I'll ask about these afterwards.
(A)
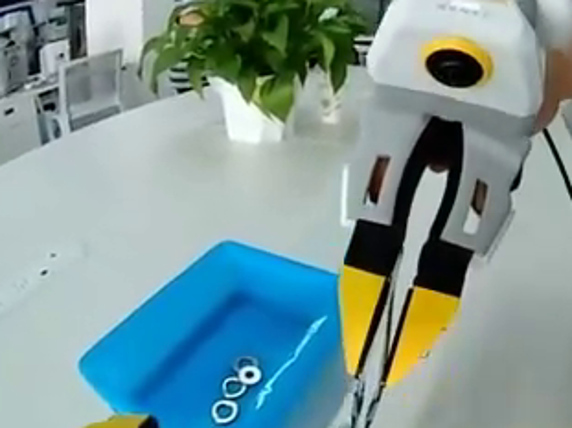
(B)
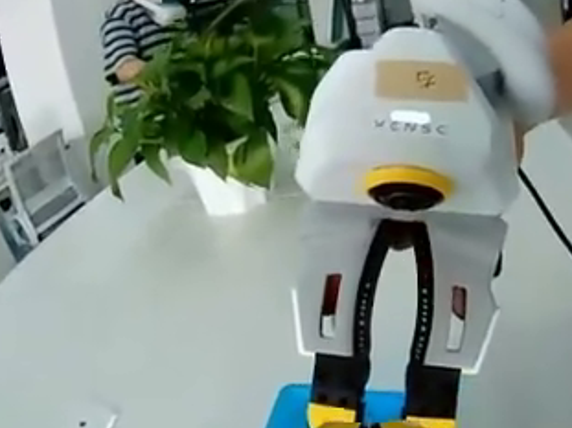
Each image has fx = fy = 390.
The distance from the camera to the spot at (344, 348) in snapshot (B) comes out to 15.0 centimeters.
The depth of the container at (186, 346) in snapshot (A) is 28.6 centimeters.
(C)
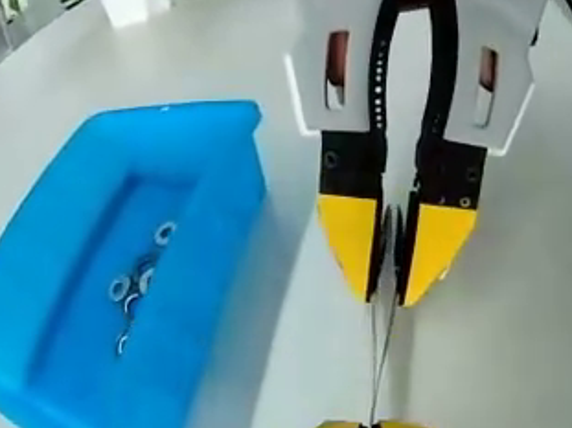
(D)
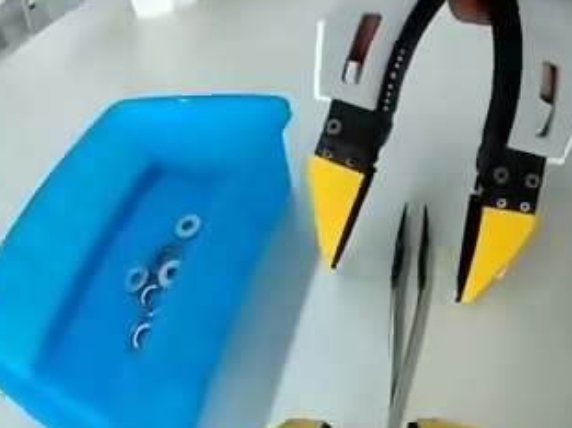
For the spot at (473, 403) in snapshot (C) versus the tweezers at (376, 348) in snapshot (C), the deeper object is the tweezers at (376, 348) in snapshot (C).
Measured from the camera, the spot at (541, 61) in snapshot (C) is 27.5 centimeters away.
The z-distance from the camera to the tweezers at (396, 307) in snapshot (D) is 15.6 centimeters.
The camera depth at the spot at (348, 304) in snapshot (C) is 16.0 centimeters.
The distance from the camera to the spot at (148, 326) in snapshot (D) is 16.9 centimeters.
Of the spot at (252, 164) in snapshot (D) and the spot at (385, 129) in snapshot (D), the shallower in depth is the spot at (385, 129) in snapshot (D).
